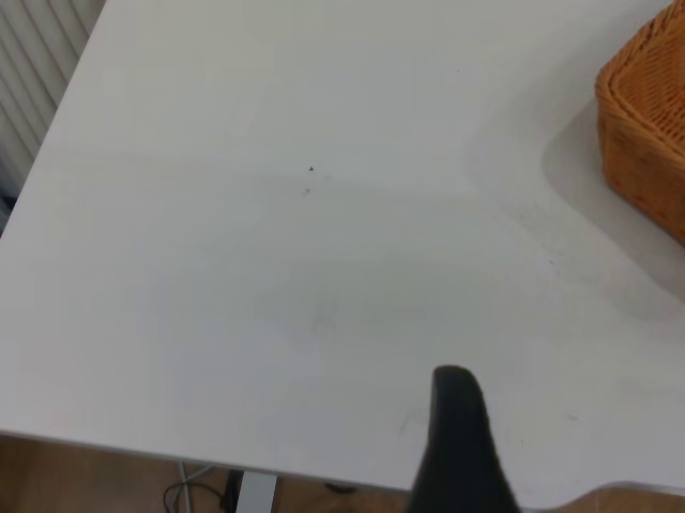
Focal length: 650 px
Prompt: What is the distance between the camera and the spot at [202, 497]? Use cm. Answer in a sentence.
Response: Looking through the camera, the spot at [202, 497] is about 116.7 cm away.

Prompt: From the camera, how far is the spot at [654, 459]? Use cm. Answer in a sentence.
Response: The spot at [654, 459] appears at a camera distance of 41.7 cm.

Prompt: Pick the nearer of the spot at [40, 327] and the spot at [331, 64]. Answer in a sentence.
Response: Comparing the spot at [40, 327] with the spot at [331, 64], the nearer to the camera is the spot at [40, 327].

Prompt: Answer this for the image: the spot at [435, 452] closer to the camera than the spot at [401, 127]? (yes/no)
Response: Yes

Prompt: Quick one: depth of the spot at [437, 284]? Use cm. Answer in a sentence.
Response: In camera coordinates, the spot at [437, 284] has a depth of 47.3 cm.

